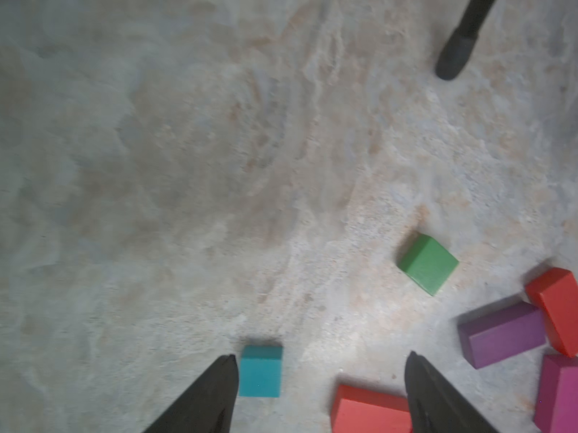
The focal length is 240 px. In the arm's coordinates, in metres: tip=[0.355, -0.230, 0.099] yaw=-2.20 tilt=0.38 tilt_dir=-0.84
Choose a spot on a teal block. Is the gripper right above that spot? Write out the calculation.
Teal block: pixel (261, 359)
Where the gripper would land: (314, 287)
Error right in the picture ≈ -0.037 m
Error up in the picture ≈ -0.043 m
Picture right, in the arm's axes = (cos(yaw), sin(yaw)) = (cos(-2.20), sin(-2.20)) = (-0.589, -0.808)
Picture up, in the arm's axes = (-sin(yaw), cos(yaw)) = (0.808, -0.589)
Move = error right * picture right + error up * picture up = -0.037 * (-0.589, -0.808) + (-0.043) * (0.808, -0.589) = (-0.013, 0.055) m
New position = tip + move = (0.355, -0.230) + (-0.013, 0.055) = (0.342, -0.175) m
Length of the move = sqrt((-0.013)^2 + 0.055^2) = 0.057 m
Lined up (within 0.02 m)? 0.057 >= 0.02, so no
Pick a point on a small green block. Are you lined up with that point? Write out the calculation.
Small green block: pixel (427, 262)
Where the gripper would land: (314, 287)
Error right in the picture ≈ 0.079 m
Error up in the picture ≈ 0.018 m
Picture right, in the arm's axes = (cos(yaw), sin(yaw)) = (cos(-2.20), sin(-2.20)) = (-0.589, -0.808)
Picture up, in the arm's axes = (-sin(yaw), cos(yaw)) = (0.808, -0.589)
Move = error right * picture right + error up * picture up = 0.079 * (-0.589, -0.808) + 0.018 * (0.808, -0.589) = (-0.032, -0.074) m
New position = tip + move = (0.355, -0.230) + (-0.032, -0.074) = (0.323, -0.304) m
Length of the move = sqrt((-0.032)^2 + (-0.074)^2) = 0.081 m
Lined up (within 0.02 m)? 0.081 >= 0.02, so no
